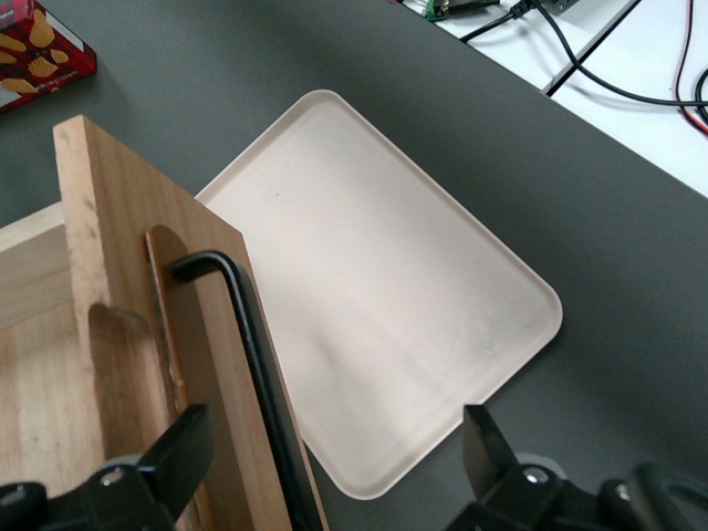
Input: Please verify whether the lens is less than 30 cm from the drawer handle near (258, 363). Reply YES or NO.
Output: YES
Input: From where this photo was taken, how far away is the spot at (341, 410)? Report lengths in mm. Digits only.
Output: 419
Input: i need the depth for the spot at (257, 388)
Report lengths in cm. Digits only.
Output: 17.4
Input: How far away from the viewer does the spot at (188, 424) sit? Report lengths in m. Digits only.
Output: 0.125
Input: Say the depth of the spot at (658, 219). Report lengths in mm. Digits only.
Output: 393
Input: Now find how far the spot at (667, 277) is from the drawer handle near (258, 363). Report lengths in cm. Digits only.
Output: 37.9
